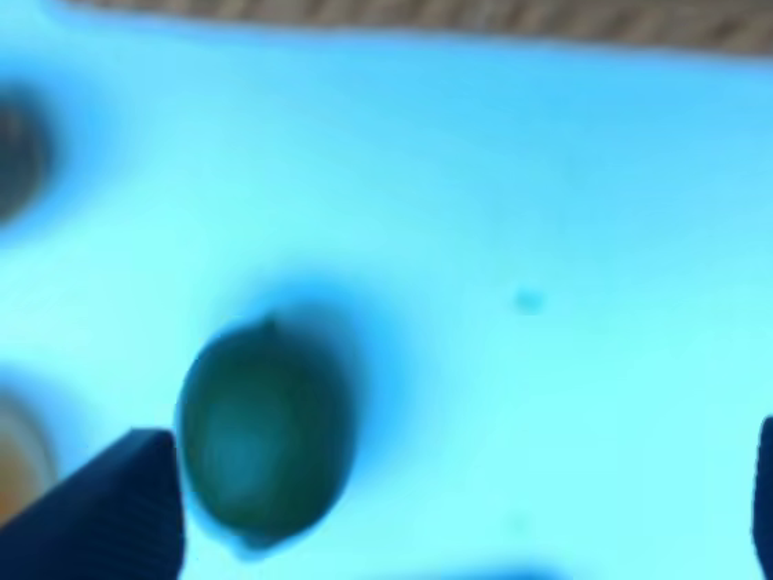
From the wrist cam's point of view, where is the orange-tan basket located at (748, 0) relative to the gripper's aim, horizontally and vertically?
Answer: 77 millimetres right and 52 millimetres up.
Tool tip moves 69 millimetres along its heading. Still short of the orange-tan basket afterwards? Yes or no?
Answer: Yes.
